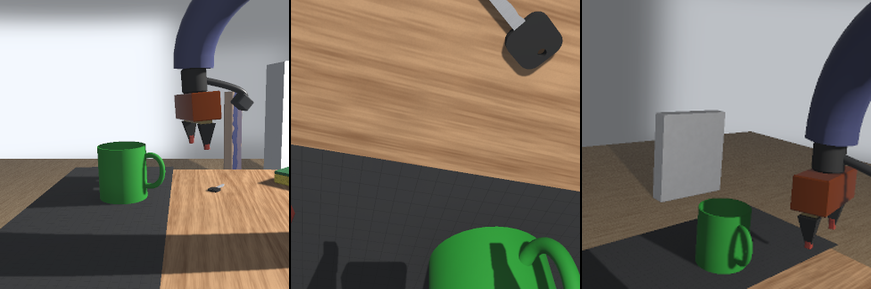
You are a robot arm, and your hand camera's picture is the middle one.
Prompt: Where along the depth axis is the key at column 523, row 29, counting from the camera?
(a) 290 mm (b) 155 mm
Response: (b)

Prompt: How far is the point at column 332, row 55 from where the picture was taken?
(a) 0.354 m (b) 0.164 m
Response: (b)

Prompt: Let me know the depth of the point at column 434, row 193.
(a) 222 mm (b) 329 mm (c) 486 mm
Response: (a)

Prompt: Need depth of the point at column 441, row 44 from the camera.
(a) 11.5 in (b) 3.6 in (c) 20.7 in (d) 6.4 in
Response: (d)

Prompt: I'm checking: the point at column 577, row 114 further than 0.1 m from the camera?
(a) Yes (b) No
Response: (a)

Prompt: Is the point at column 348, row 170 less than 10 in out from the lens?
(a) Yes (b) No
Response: (a)

